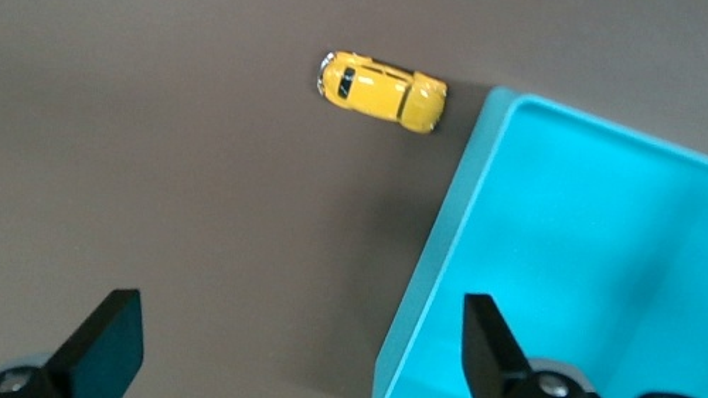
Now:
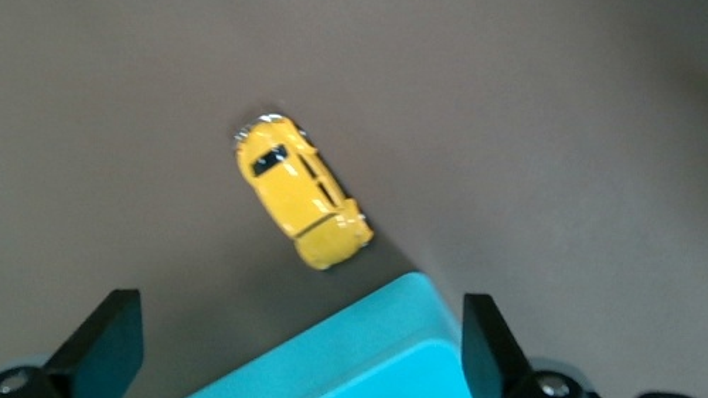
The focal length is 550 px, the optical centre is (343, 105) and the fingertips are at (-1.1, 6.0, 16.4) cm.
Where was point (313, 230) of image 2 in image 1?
[405, 106]
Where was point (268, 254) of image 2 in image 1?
[393, 140]
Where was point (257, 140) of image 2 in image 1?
[330, 79]
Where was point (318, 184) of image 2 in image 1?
[388, 75]
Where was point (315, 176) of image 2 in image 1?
[381, 71]
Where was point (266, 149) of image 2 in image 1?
[339, 79]
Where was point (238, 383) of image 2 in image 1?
[436, 231]
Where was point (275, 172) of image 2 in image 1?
[354, 88]
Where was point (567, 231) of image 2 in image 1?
out of view
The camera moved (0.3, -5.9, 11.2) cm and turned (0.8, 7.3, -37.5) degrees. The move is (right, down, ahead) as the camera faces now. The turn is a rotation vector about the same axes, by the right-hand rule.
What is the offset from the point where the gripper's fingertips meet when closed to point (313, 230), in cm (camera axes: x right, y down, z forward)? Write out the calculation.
Same point in image 1: (405, 106)
Lens distortion: small
Corrected for the turn = (405, 106) rotated by (-0.8, -7.3, 37.5) degrees = (324, 128)
Disparity in y = 128 − 230 = -102 px
Pixels from centre = 128 − 105 = 23 px
Depth = (focal length × move down − pixels from centre × move ahead) / disparity = (550 × (-5.9) − 23 × 11.2) / (-102) = (-3245 − 257.6) / (-102) = -3502.6 / (-102) = 34.3 cm
Right of the camera = (x − centre x) × depth / focal length = (313 − 343) × 34.3 / 550 = -1.9 cm
Down from the camera = (y − centre y) × depth / focal length = (230 − 105) × 34.3 / 550 = 7.8 cm
Offset = (right, down, depth) − fingertips = (-1.9, 7.8, 34.3) − (-1.1, 6.0, 16.4) = (-0.8, 1.8, 17.9) cm
Would the fingertips close on that exact spot? no
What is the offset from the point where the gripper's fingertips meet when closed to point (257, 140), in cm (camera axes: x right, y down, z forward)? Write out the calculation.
Same point in image 1: (330, 79)
Lens distortion: small
Corrected for the turn = (330, 79) rotated by (-0.8, -7.3, 37.5) degrees = (281, 61)
Disparity in y = 61 − 140 = -79 px
Pixels from centre = 61 − 105 = -44 px
Depth = (focal length × move down − pixels from centre × move ahead) / disparity = (550 × (-5.9) − (-44) × 11.2) / (-79) = (-3245 − (-492.8)) / (-79) = -2752.2 / (-79) = 34.8 cm
Right of the camera = (x − centre x) × depth / focal length = (257 − 343) × 34.8 / 550 = -5.4 cm
Down from the camera = (y − centre y) × depth / focal length = (140 − 105) × 34.8 / 550 = 2.2 cm
Offset = (right, down, depth) − fingertips = (-5.4, 2.2, 34.8) − (-1.1, 6.0, 16.4) = (-4.3, -3.8, 18.4) cm
Would the fingertips close on that exact spot? no
